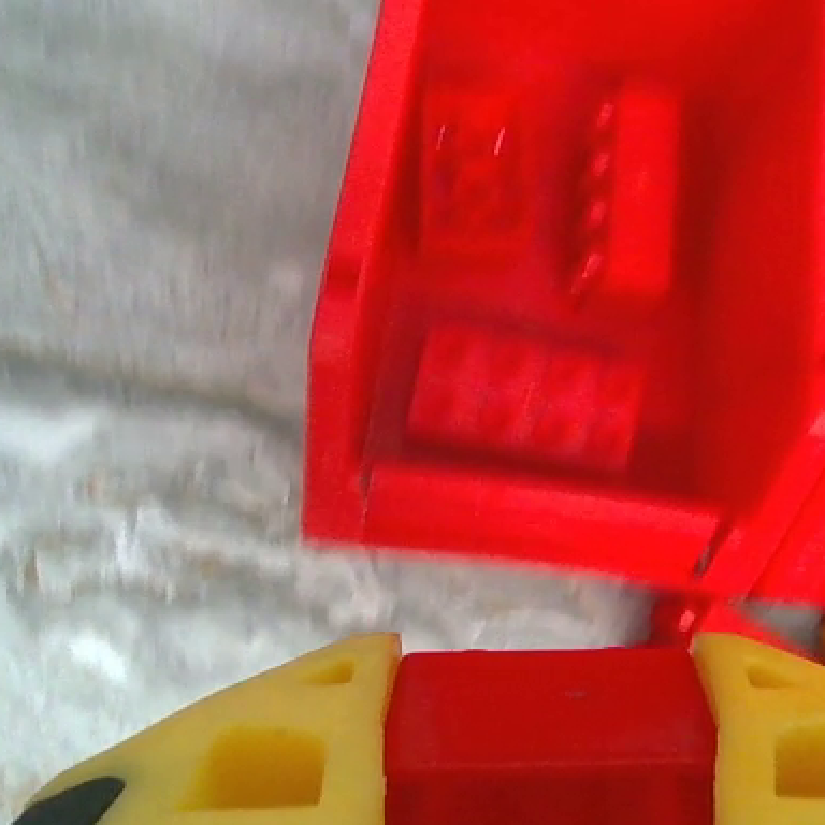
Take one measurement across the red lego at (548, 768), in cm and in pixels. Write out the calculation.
Actual size ≈ 2.5 cm
Edges: (385, 768), (712, 768)
Size in the image = 712 − 385 = 327 px
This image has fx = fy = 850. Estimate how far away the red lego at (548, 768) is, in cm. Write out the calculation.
Depth = focal length × actual size ÷ size in the image = 850 × 2.5 ÷ 327 = 6.5 cm
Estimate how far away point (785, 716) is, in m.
0.071
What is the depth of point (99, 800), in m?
0.059
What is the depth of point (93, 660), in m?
0.223
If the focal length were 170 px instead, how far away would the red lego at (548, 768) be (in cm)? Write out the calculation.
Depth = focal length × actual size ÷ size in the image = 170 × 2.5 ÷ 327 = 1.3 cm
